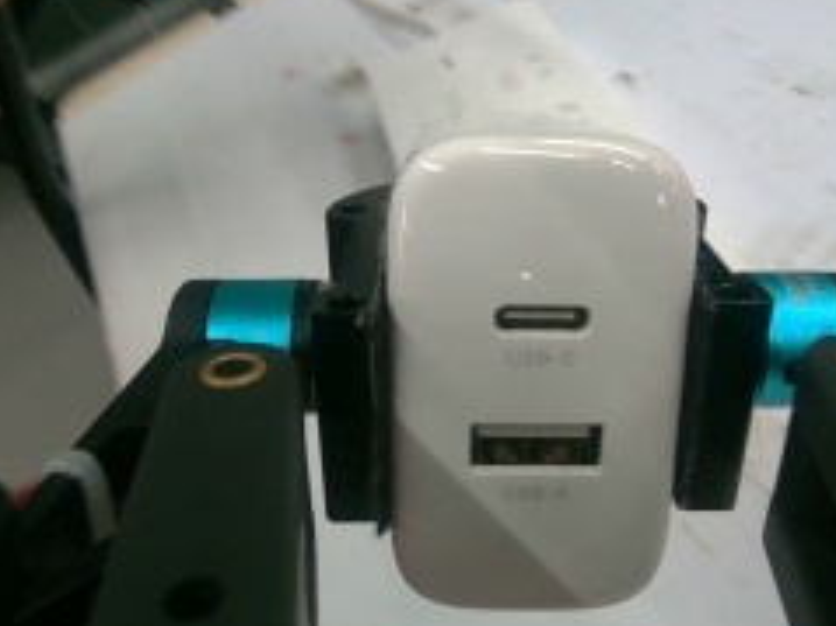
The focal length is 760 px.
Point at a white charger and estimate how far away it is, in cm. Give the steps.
Position in the image: (543, 225)
Opposite edges: (390, 314), (687, 301)
Apparent size = √((687 - 390)² + (314 - 301)²) = 297 px
Real size ≈ 3.4 cm
Depth = focal length × real size / apparent size = 760 × 3.4 / 297 = 8.7 cm
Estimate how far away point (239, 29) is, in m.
0.53
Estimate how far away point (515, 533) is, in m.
0.09
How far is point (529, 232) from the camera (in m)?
0.09
